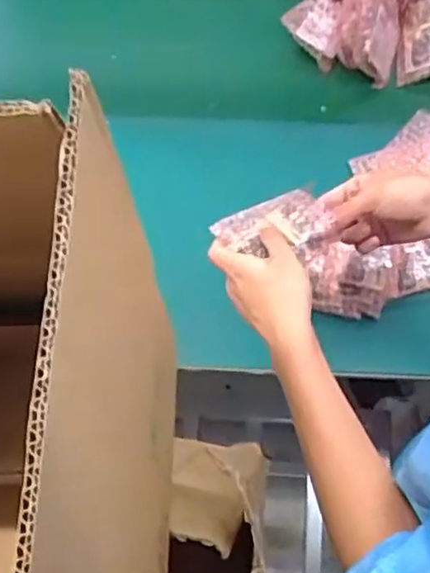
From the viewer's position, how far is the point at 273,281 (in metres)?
0.559

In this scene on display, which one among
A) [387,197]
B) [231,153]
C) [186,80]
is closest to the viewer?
[387,197]

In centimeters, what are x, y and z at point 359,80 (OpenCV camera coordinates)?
(20.6, -29.0, 95.5)

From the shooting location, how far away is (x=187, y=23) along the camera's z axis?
1.031 m

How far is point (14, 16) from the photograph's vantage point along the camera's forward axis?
3.548ft

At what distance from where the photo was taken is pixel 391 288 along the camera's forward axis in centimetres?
79.0

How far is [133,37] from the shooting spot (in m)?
1.051

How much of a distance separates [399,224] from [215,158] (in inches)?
14.84

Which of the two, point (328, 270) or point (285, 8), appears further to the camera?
point (285, 8)

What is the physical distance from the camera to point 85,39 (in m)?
1.057

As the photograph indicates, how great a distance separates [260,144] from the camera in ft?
3.055

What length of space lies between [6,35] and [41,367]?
0.969 meters

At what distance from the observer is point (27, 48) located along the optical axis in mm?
1087

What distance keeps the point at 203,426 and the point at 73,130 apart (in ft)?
3.131

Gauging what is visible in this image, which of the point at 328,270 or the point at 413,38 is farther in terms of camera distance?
the point at 413,38

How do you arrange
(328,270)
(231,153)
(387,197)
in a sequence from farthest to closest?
(231,153)
(328,270)
(387,197)

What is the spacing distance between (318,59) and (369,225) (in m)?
0.446

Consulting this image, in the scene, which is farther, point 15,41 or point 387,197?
point 15,41

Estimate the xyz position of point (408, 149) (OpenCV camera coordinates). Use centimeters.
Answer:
(25.5, -17.9, 87.1)

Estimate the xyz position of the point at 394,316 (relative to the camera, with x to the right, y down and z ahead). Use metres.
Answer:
(0.223, 0.038, 0.806)

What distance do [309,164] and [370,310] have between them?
25.4cm

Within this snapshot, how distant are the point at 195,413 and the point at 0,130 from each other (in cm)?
91.0

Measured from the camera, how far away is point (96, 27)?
3.471 ft
